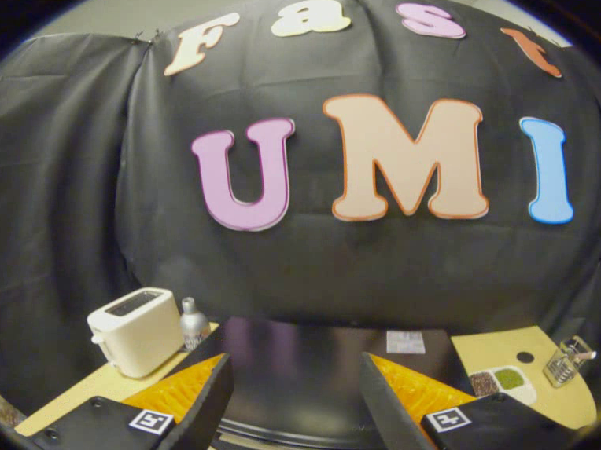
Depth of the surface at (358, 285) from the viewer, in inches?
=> roughly 24.3 in
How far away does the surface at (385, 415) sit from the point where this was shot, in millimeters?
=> roughly 78 mm
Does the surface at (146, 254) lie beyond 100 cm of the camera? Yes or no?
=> no
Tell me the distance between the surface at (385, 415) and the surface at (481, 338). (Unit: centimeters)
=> roughly 68.9 cm
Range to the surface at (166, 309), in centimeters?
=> roughly 48.7 cm
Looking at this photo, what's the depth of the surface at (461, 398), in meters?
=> roughly 0.067 m
